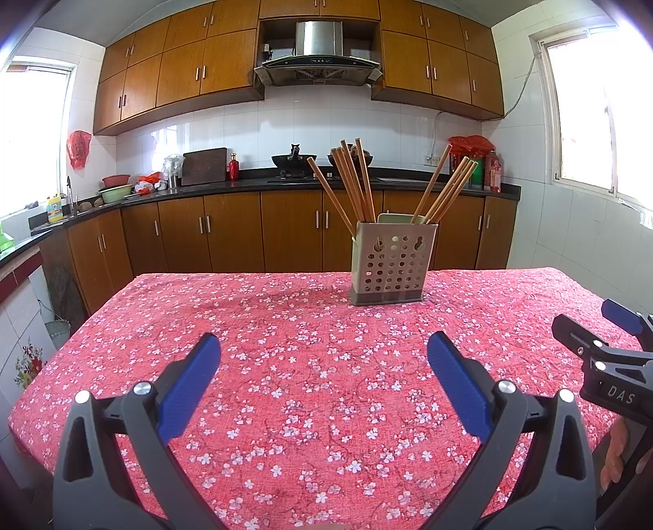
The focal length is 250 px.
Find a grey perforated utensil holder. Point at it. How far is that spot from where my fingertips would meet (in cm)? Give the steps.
Where the fingertips would meet: pixel (324, 331), depth ≈ 13.1 cm
Grey perforated utensil holder: pixel (391, 252), depth ≈ 38.6 cm
Forward = object depth − fingertip depth = 38.6 − 13.1 = 25.5 cm
Right of the fingertips ≈ 10.4 cm
Down from the fingertips ≈ -5.6 cm
Total distance = √(forward² + right² + down²) = √(25.5² + 10.4² + (-5.6)²) = 28.1 cm
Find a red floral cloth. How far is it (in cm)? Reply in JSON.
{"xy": [323, 416], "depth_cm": 21.4}
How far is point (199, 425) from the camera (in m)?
0.186
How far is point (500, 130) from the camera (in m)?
1.557
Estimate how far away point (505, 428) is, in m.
0.046
